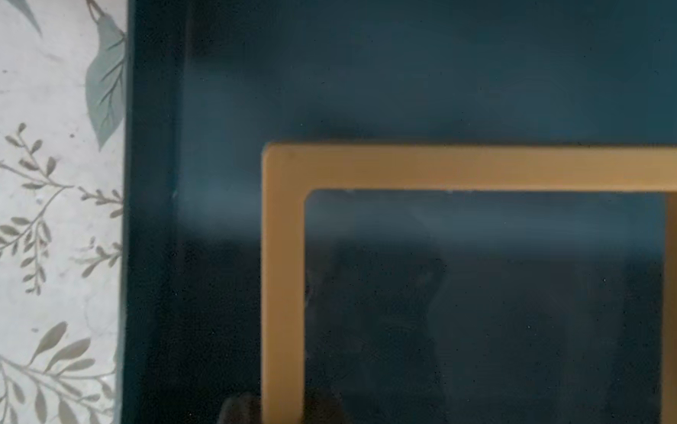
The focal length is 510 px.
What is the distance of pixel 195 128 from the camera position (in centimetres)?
16.2

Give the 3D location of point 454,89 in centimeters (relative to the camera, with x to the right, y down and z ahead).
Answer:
(3.6, -3.8, 16.4)

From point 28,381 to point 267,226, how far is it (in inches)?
5.52

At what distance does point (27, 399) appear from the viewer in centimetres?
17.8

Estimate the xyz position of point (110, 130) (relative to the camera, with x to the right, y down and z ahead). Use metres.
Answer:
(-0.075, -0.025, 0.161)

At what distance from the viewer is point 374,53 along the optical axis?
0.160 m

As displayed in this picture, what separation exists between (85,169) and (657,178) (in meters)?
0.155

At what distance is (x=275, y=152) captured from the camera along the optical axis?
0.277ft

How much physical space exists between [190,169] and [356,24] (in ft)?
0.229

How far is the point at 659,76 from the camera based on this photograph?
0.560 ft

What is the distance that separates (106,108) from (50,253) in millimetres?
49

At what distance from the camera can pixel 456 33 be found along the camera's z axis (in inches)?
6.31

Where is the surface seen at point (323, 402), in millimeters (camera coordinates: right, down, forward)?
(-3, 29, 92)

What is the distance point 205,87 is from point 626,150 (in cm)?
11.8

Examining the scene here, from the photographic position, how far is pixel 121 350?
4.71 inches

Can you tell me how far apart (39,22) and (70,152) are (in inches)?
1.59

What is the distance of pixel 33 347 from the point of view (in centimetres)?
17.4

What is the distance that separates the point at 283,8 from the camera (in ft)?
0.513
